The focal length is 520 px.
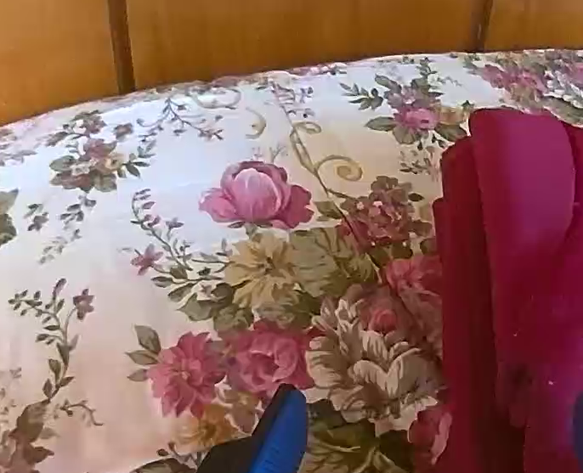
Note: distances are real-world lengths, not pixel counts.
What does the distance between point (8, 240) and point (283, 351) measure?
20.3 centimetres

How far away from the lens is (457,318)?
0.687ft

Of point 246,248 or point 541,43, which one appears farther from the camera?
point 541,43

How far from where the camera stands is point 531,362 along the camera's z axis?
13.4 centimetres

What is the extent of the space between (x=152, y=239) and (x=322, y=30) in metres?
0.33

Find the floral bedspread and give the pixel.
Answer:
[59, 293]

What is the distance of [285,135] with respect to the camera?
0.37 m

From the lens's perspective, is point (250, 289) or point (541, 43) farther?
point (541, 43)

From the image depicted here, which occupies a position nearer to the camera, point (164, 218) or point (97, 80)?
point (164, 218)

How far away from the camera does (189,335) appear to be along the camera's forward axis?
0.24 meters

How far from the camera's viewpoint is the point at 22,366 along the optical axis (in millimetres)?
238

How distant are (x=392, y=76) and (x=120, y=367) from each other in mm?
326

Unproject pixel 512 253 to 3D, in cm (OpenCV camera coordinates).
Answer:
(7.9, 0.6, 17.7)

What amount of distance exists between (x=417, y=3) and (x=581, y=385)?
0.49 metres

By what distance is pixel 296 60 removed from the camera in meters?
0.54

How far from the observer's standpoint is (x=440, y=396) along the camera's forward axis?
206 mm

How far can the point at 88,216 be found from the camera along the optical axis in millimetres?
314

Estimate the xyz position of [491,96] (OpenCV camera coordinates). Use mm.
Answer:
(167, -124, 419)
